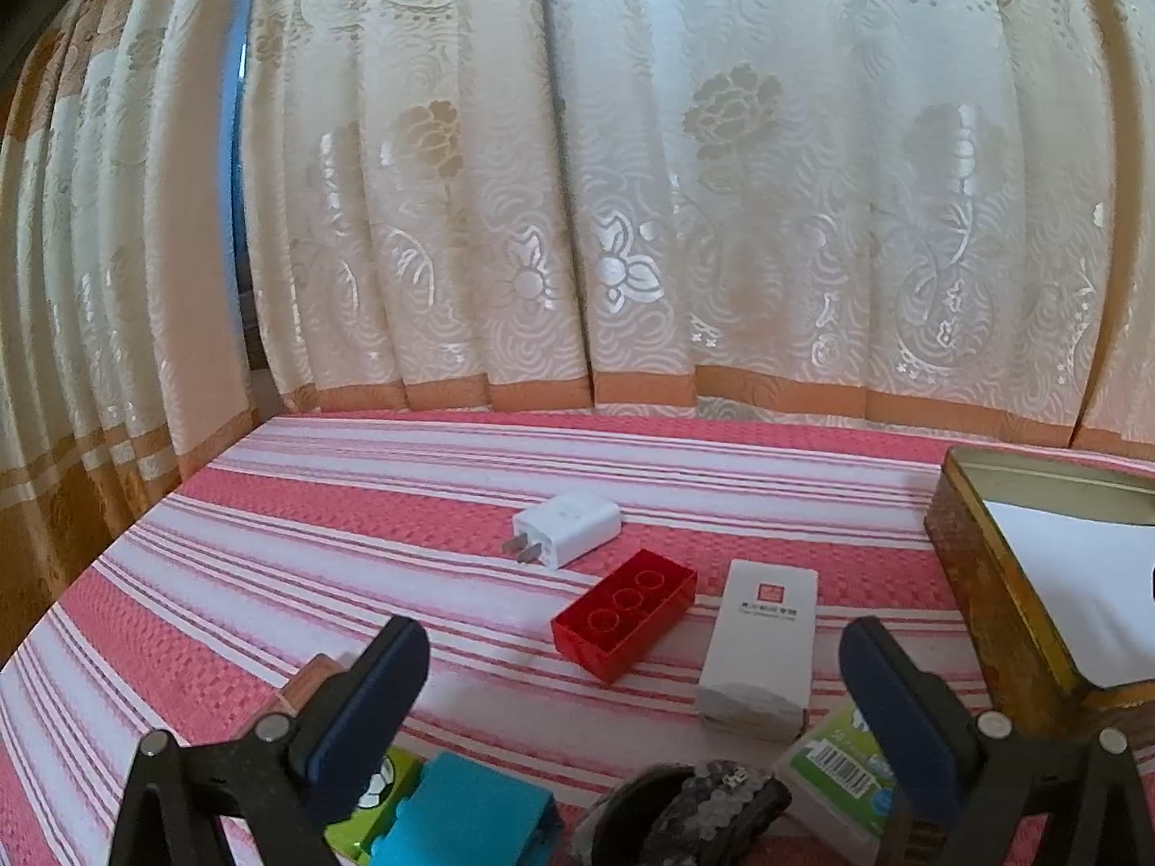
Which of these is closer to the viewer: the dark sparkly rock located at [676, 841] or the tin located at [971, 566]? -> dark sparkly rock
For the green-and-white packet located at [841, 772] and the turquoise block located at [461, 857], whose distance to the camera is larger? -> green-and-white packet
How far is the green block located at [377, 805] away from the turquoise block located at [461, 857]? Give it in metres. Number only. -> 0.031
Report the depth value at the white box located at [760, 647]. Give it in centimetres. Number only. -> 17.3
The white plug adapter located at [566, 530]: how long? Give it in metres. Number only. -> 0.063
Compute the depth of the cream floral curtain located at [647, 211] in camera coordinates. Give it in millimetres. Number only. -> 325
